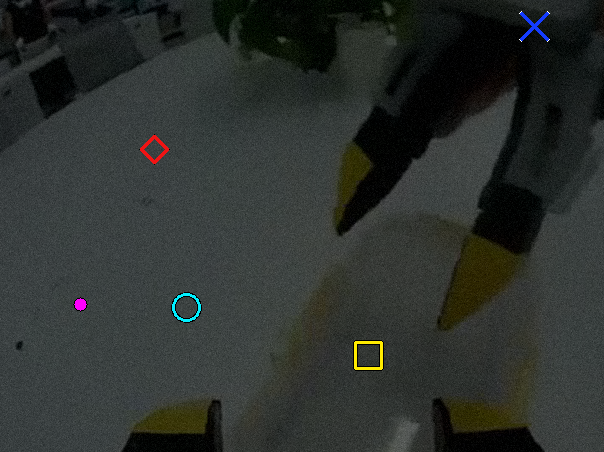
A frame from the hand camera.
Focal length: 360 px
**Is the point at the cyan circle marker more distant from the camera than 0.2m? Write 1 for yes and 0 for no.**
1

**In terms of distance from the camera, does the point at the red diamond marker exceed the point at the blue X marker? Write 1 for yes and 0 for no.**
1

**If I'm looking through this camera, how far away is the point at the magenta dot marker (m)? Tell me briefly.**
Around 0.275m.

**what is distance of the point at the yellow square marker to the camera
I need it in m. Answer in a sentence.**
Its depth is about 0.225m.

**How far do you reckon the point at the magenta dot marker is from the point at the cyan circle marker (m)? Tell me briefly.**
Straight line: 0.112m.

